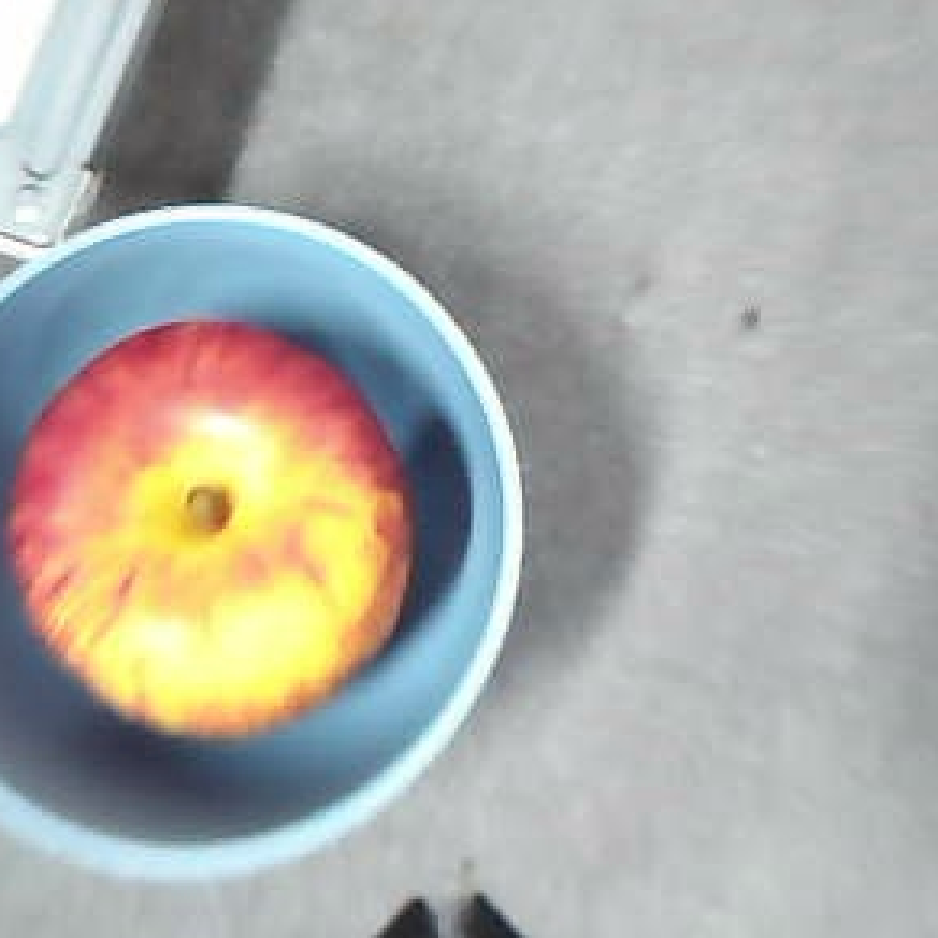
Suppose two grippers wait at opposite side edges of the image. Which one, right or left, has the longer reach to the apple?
Right.
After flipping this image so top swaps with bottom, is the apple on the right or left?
Left.
